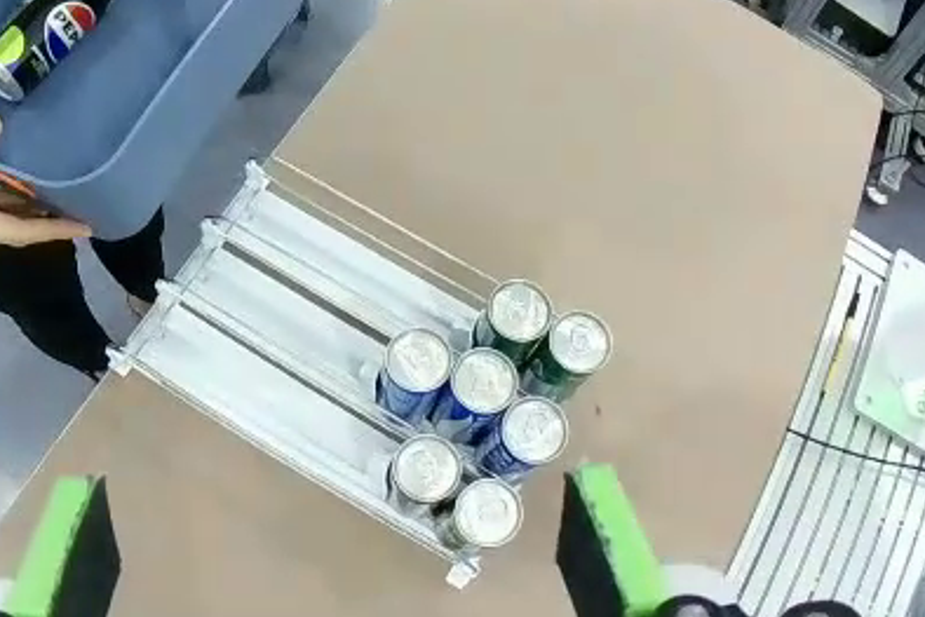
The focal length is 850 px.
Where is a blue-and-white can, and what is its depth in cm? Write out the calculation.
Pixel: (416, 364)
Edge pixels: (386, 360), (441, 386)
Size in pixels = √((441 − 386)² + (386 − 360)²) = 61 px
Physical size ≈ 4.7 cm
Depth = focal length × physical size ÷ size in pixels = 850 × 4.7 ÷ 61 = 65.5 cm
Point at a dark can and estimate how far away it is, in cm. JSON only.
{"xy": [66, 5], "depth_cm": 58.6}
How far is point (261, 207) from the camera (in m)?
0.834
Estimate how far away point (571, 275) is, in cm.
81.7
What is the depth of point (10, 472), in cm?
157.4
